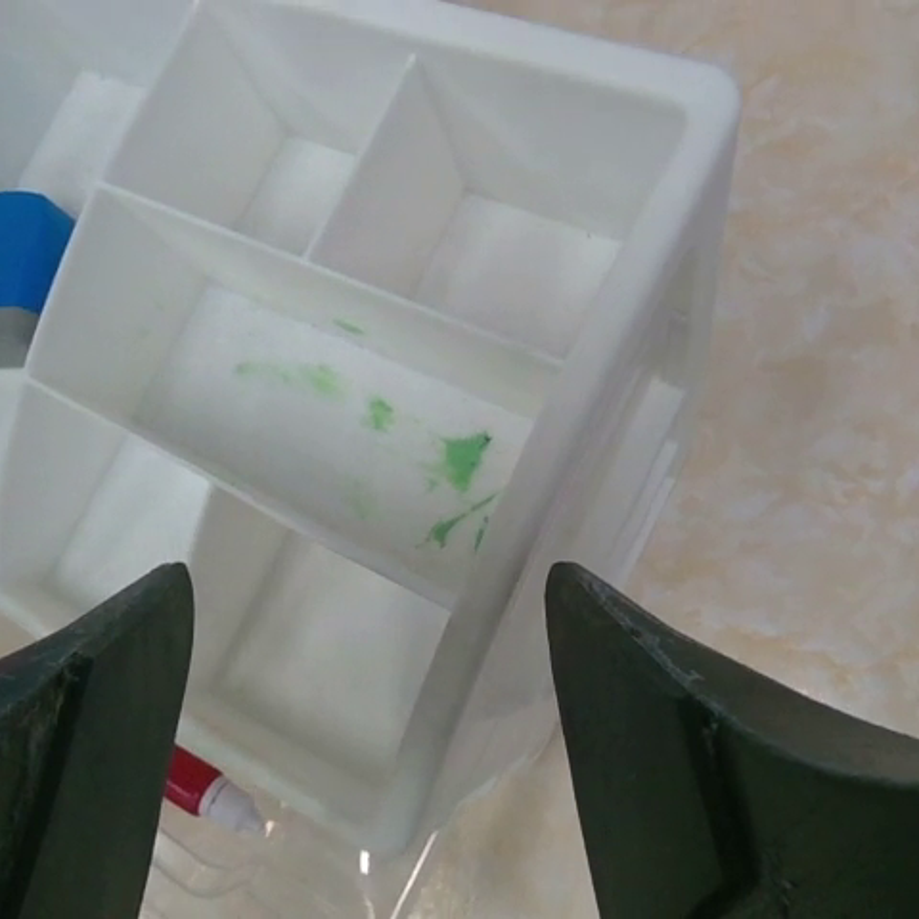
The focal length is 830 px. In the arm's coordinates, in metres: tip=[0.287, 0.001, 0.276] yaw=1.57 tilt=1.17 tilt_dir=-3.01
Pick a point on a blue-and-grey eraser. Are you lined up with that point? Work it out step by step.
Blue-and-grey eraser: pixel (4, 238)
Where the gripper would land if lowered vertically: (394, 591)
Offset right in the image ≈ -0.129 m
Offset up in the image ≈ 0.113 m
Image right, in the arm's axes = (cos(yaw), sin(yaw)) = (cos(1.57), sin(1.57)) = (0.001, 1.000)
Image up, in the arm's axes = (-sin(yaw), cos(yaw)) = (-1.000, 0.001)
Move = offset right × image right + offset up × image up = -0.129 × (0.001, 1.000) + 0.113 × (-1.000, 0.001) = (-0.113, -0.129) m
Target = tip + move = (0.287, 0.001) + (-0.113, -0.129) = (0.174, -0.128) m
Length of the move = √((-0.113)² + (-0.129)²) = 0.171 m
Lined up (within 0.02 m)? 0.171 ≥ 0.02, so no
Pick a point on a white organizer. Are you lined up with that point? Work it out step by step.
White organizer: pixel (358, 374)
Where the gripper would land if lowered vertically: (394, 591)
Offset right in the image ≈ -0.022 m
Offset up in the image ≈ 0.064 m
Image right, in the arm's axes = (cos(yaw), sin(yaw)) = (cos(1.57), sin(1.57)) = (0.001, 1.000)
Image up, in the arm's axes = (-sin(yaw), cos(yaw)) = (-1.000, 0.001)
Move = offset right × image right + offset up × image up = -0.022 × (0.001, 1.000) + 0.064 × (-1.000, 0.001) = (-0.064, -0.022) m
Target = tip + move = (0.287, 0.001) + (-0.064, -0.022) = (0.223, -0.021) m
Length of the move = √((-0.064)² + (-0.022)²) = 0.068 m
Lined up (within 0.02 m)? 0.068 ≥ 0.02, so no
